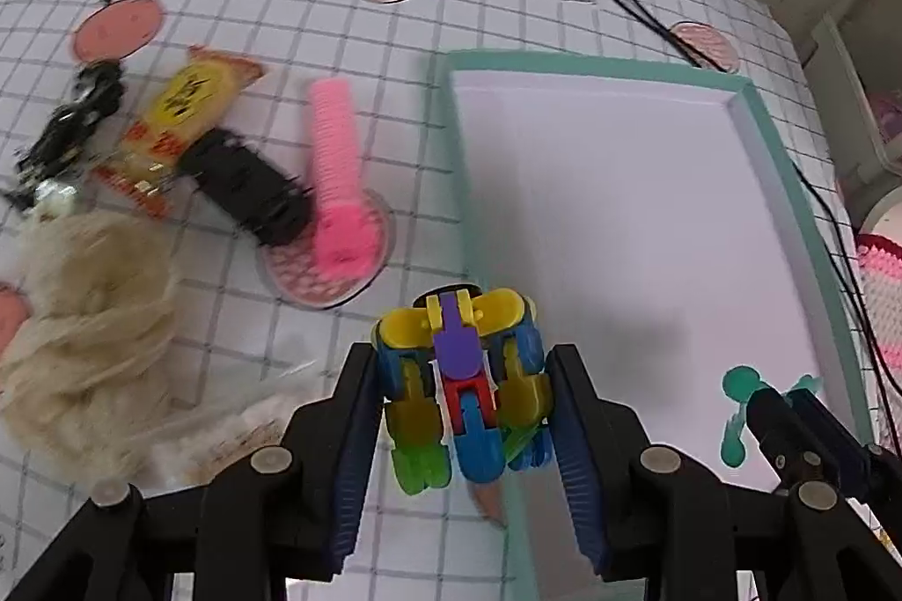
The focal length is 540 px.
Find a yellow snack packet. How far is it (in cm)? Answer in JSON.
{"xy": [194, 98], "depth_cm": 25.3}
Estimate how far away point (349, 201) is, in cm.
24.5
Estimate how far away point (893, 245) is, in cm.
34.2
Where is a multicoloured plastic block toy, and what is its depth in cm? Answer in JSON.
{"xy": [478, 340], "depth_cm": 10.5}
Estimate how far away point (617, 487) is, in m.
0.073
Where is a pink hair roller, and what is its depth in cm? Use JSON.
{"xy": [346, 230], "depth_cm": 23.8}
